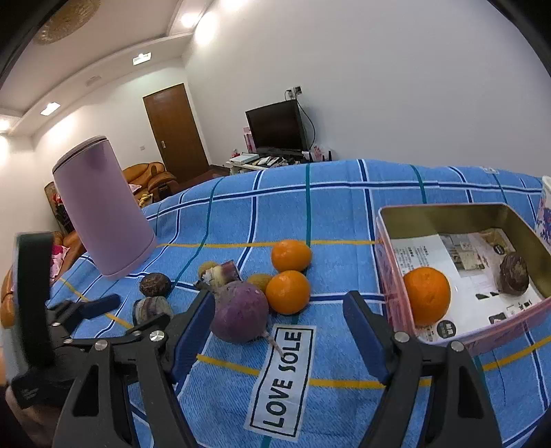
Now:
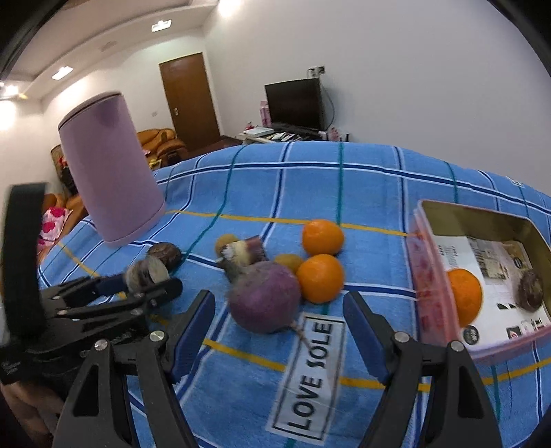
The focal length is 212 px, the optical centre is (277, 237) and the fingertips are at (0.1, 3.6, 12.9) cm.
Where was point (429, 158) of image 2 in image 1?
[394, 165]
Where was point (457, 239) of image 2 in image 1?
[428, 238]
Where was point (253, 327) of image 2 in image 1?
[230, 338]
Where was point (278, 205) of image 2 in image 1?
[254, 231]
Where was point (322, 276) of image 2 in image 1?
[287, 291]
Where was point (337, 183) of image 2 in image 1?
[306, 204]
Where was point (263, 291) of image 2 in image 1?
[231, 307]
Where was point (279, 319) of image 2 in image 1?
[250, 331]
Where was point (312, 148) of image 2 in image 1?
[281, 173]
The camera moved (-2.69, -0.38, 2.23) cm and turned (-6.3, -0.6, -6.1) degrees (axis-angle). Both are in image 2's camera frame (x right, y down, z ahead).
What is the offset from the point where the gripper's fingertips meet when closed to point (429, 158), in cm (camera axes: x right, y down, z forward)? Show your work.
In image 1: (394, 165)
Lens distortion: too large to triangulate
Depth: about 21.6 cm
Right of the camera: about 20.4 cm
Down from the camera: about -10.6 cm
Offset = (right, down, depth) - fingertips = (20.4, -10.6, 21.6) - (0.1, 3.6, 12.9) = (20.3, -14.2, 8.7) cm
Between the fingers? no
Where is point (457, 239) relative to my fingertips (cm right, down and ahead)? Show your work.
In image 1: (428, 238)
Lens distortion: too large to triangulate
Depth: about 17.8 cm
Right of the camera: about 20.6 cm
Down from the camera: about 0.2 cm
Offset = (right, down, depth) - fingertips = (20.6, 0.2, 17.8) - (0.1, 3.6, 12.9) = (20.5, -3.4, 4.9) cm
Between the fingers? no
